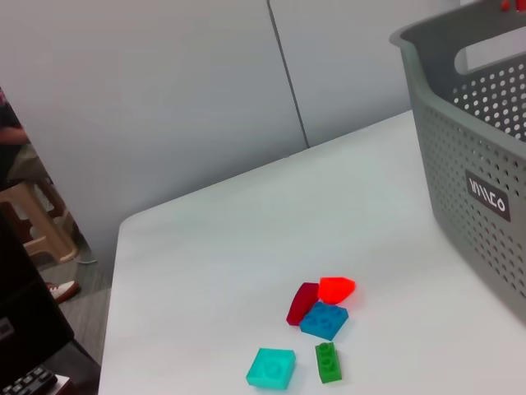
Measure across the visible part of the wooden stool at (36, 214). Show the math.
Real span ≈ 36.8 cm
Endpoints: (17, 181), (65, 261)
Span in pixels = sqrt((65 - 17)^2 + (261 - 181)^2) = 93 px
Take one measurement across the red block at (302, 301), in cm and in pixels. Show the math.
Real span ≈ 4.7 cm
Endpoints: (288, 323), (315, 283)
Span in pixels = sqrt((315 - 288)^2 + (323 - 283)^2) = 48 px
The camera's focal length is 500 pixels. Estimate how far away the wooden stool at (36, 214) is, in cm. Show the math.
Distance from the camera = focal length * real span / span in pixels = 500 * 36.8 / 93 = 197.8 cm
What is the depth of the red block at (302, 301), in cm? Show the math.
Distance from the camera = focal length * real span / span in pixels = 500 * 4.7 / 48 = 49.0 cm
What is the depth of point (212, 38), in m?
0.735
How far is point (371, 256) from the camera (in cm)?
50.2
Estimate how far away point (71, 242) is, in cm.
206.4
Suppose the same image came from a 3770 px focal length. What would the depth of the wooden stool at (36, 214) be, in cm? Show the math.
Distance from the camera = focal length * real span / span in pixels = 3770 * 36.8 / 93 = 1491.8 cm
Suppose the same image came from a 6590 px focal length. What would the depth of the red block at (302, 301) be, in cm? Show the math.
Distance from the camera = focal length * real span / span in pixels = 6590 * 4.7 / 48 = 645.3 cm
